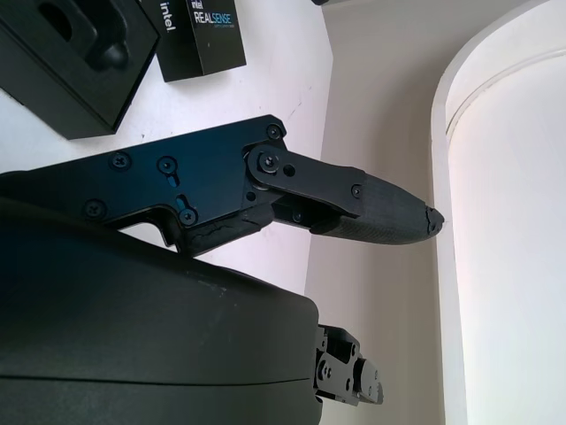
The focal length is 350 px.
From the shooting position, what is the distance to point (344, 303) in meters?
0.694

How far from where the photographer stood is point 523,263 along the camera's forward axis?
0.668 metres

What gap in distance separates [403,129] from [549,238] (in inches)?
14.94

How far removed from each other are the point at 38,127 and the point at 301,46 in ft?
1.940

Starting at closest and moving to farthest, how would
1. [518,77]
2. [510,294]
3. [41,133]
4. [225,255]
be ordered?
1. [41,133]
2. [225,255]
3. [510,294]
4. [518,77]

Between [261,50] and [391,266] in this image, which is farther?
[391,266]

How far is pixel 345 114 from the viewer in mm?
901

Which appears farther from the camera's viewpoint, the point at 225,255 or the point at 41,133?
the point at 225,255

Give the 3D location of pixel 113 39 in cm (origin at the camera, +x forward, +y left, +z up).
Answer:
(19.8, 10.2, 10.0)

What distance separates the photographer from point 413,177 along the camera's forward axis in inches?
30.52

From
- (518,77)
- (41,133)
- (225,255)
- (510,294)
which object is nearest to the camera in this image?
(41,133)

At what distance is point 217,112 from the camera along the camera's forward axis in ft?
1.268

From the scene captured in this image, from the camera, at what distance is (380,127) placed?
33.58 inches

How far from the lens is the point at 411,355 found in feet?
2.033

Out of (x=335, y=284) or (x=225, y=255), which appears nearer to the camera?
(x=225, y=255)

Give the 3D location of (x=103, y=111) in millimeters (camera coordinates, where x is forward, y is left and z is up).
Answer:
(191, 103, 56)

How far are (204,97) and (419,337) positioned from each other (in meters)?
0.545

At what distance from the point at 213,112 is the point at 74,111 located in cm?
20.0

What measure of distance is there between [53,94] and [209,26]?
0.164m

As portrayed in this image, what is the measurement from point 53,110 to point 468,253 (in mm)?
722

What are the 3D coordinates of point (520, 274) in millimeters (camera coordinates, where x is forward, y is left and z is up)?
(660, -441, -118)

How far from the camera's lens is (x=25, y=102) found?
0.188 m

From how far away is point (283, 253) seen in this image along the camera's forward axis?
613mm
